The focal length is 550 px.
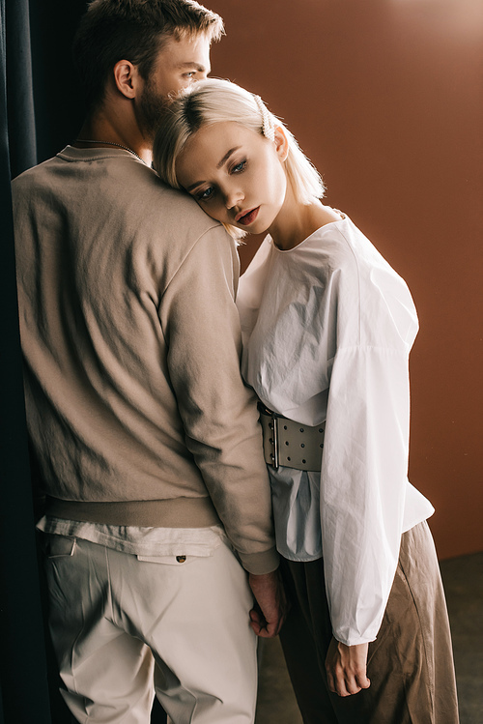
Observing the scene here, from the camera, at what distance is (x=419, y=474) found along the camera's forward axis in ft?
7.46

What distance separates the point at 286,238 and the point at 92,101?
0.42 m

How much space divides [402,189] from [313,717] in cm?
172

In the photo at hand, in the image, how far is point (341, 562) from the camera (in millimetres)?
845

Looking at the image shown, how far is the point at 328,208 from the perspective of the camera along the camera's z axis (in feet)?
3.24

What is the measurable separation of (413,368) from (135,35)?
166 cm

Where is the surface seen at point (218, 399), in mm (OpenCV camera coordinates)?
(-35, 58, 855)

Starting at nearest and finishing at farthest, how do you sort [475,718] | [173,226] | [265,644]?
1. [173,226]
2. [475,718]
3. [265,644]

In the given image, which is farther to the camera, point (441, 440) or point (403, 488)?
point (441, 440)

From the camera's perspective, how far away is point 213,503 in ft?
3.10

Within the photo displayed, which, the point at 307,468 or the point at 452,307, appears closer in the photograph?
the point at 307,468

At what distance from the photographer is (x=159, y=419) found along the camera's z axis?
2.96 ft

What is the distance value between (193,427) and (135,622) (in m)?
0.34

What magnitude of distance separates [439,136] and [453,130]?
0.07 meters

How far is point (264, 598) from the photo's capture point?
0.99 m

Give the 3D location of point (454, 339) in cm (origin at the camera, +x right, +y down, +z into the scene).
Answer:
(86, -9, 223)

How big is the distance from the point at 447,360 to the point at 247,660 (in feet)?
5.25

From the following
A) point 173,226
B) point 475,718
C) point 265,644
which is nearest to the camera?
point 173,226

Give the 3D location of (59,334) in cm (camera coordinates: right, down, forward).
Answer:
(-30, -5, 93)

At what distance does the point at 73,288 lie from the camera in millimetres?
897

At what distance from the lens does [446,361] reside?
2238 mm

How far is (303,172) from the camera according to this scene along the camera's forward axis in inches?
39.8

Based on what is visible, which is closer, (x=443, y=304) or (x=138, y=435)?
(x=138, y=435)
